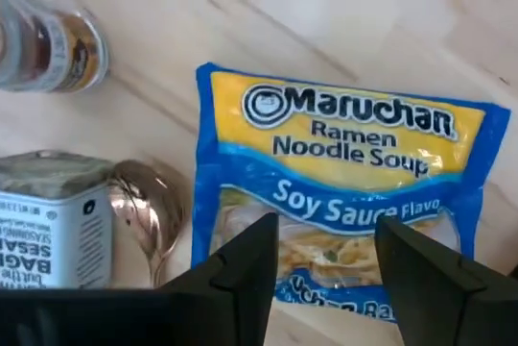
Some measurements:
(1) If the spice jar were in the middle of the frame, which direction, left or right, would the camera turn to put the blue ramen packet at pixel (339, 201) there instead?
Options: right | left
Solution: right
(2) If the blue ramen packet at pixel (339, 201) stays put and the spice jar is nudged sideways toward it, is the spice jar nudged right or left?
Options: left | right
Solution: right
(3) If you spun the picture half a turn, which of the blue ramen packet at pixel (339, 201) or the spice jar would sit lower in the frame?
Options: the blue ramen packet | the spice jar
Solution: the spice jar
